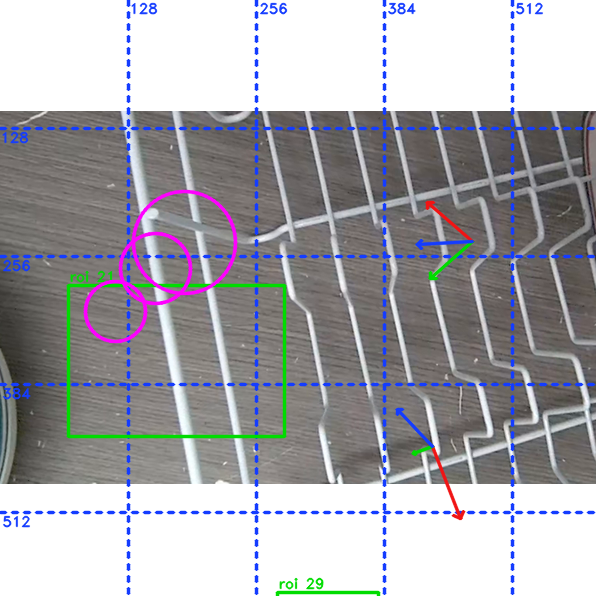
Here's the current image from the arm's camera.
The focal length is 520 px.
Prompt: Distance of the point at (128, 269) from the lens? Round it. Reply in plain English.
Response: Close to 35cm.

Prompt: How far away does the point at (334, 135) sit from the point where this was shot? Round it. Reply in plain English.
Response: The depth is 34cm.

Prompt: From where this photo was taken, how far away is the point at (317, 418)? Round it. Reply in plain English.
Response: I'd say 33cm.

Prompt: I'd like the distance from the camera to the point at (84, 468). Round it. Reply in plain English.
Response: Its depth is about 35cm.

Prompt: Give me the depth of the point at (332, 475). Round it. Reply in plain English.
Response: 32cm.

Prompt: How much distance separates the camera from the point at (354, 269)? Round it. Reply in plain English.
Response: I'd say 33cm.

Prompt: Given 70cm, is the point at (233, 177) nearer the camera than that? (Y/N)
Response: Y

